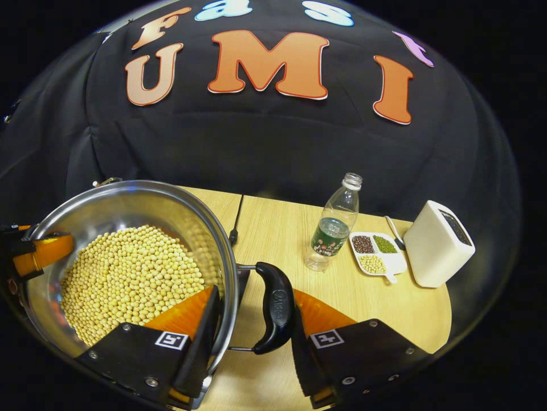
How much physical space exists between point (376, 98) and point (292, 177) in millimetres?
393

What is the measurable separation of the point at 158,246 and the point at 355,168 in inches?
21.17

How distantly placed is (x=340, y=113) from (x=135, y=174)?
72.8cm

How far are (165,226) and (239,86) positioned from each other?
42.9 centimetres

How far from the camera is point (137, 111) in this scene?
37.9cm

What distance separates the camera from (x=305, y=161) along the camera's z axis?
509mm

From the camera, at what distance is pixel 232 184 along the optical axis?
0.569m

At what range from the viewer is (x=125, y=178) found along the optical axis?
53.9cm

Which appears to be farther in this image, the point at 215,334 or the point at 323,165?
the point at 323,165

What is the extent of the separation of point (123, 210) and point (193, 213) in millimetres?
116

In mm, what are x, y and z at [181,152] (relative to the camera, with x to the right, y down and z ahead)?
(-281, -191, 497)

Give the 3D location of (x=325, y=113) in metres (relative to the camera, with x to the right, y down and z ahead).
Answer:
(0.148, -0.276, 0.423)

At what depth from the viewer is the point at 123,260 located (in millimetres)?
139

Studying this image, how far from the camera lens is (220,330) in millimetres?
76

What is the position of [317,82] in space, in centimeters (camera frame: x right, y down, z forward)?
(12.9, -36.0, 36.6)

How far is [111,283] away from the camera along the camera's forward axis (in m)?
0.112

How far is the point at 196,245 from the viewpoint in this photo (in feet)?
0.542

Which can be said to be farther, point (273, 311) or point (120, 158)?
point (120, 158)

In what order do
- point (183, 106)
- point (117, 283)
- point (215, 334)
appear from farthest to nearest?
point (183, 106)
point (117, 283)
point (215, 334)

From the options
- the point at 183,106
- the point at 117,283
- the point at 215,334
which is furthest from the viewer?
the point at 183,106

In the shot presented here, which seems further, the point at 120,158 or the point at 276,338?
the point at 120,158

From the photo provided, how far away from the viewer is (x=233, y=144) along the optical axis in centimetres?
48.7

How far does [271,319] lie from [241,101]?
50.7cm
